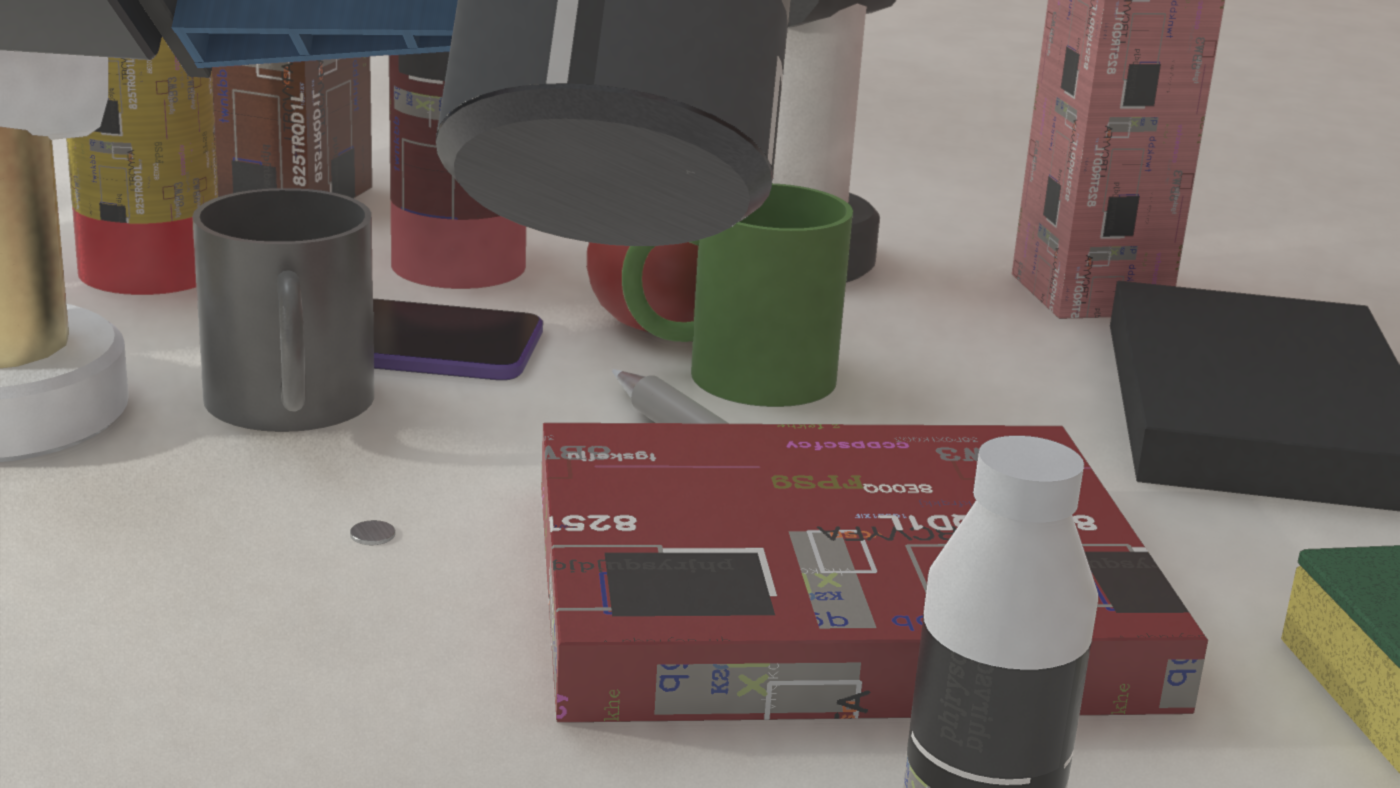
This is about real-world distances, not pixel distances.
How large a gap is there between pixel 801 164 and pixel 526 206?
2.215ft

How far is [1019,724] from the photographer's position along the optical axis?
53.8 cm

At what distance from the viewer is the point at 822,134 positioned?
1.028m

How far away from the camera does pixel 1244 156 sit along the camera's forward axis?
1352 mm

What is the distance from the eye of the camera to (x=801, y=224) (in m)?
0.923

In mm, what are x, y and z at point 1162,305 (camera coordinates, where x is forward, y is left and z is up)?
(971, -244, 47)

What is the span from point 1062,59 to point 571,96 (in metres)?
0.720

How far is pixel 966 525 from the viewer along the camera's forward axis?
1.765 ft

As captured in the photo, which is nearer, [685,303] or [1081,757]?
[1081,757]

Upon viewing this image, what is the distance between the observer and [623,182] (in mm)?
356

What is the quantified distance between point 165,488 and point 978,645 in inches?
15.53

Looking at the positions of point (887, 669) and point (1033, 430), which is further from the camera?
point (1033, 430)

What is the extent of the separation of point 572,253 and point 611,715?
48.2 centimetres

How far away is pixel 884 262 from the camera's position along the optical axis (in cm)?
109.2

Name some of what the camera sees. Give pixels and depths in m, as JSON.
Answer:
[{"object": "mug", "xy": [763, 301], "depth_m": 0.869}]

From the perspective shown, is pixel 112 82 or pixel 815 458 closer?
pixel 815 458

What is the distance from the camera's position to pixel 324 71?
108.0 cm

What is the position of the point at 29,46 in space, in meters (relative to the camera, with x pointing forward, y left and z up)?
(0.421, 0.153, 0.079)
